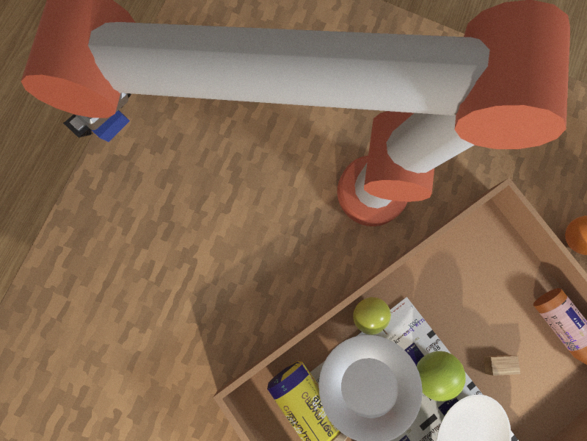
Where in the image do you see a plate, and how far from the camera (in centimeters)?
(370, 389), 75.0 centimeters

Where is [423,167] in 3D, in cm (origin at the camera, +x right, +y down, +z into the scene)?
(16.6, -6.8, 61.8)

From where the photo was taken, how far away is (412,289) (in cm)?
84.6

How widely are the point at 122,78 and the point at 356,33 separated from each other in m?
0.241

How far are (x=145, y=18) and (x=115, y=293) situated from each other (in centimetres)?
112.6

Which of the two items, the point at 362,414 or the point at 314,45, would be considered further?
the point at 362,414

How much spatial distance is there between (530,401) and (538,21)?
0.649m

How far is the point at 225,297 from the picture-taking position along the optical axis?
2.701ft

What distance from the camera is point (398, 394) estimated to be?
2.443 feet

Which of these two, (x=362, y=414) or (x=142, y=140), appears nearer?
(x=362, y=414)

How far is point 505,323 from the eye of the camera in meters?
0.845

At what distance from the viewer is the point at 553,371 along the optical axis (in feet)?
2.734

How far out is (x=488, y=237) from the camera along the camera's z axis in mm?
876

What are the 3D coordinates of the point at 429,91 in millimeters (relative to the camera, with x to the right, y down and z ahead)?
(126, -119, 448)

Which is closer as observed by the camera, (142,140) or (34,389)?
(34,389)

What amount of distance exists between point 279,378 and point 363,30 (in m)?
0.667

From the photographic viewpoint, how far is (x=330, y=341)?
81.7cm

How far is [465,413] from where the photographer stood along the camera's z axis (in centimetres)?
77.1
